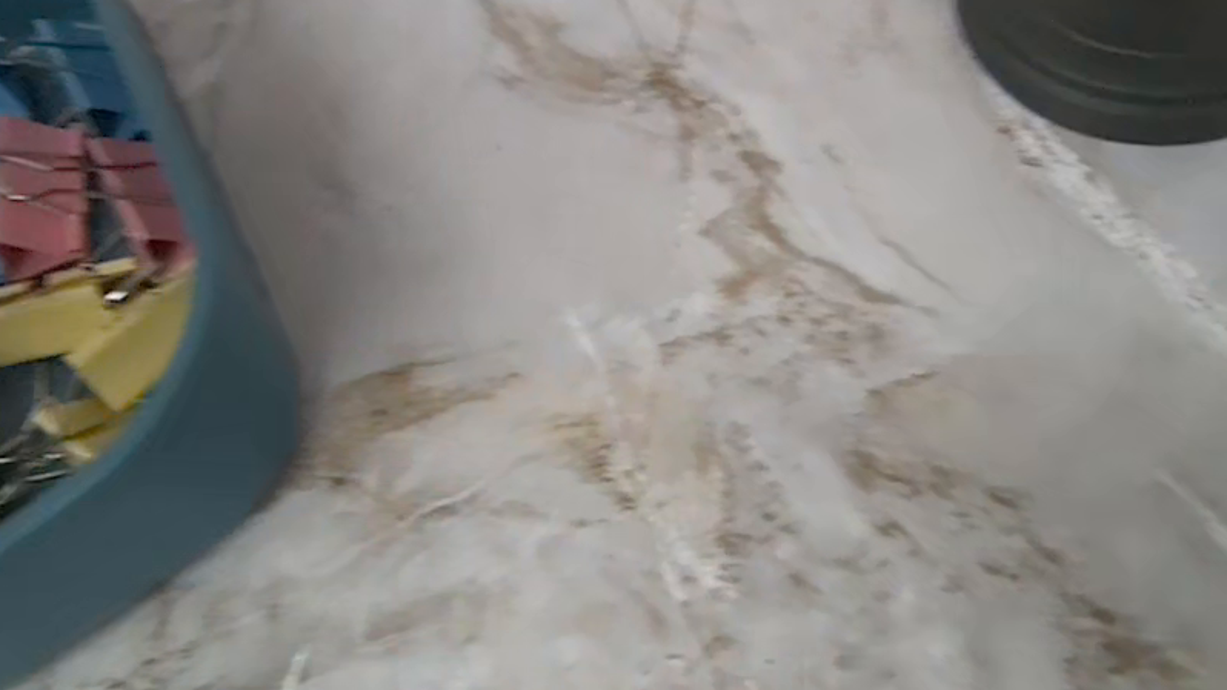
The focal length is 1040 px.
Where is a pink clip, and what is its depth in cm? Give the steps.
Position in the image: (42, 188)
Edge pixels: (36, 123), (36, 274)
Size in the image = 274 - 123 = 151 px
Physical size ≈ 4.7 cm
Distance = focal length * physical size / size in the image = 1040 * 4.7 / 151 = 32.4 cm
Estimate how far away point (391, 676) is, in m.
0.263
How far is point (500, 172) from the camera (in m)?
0.322
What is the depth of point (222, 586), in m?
0.284
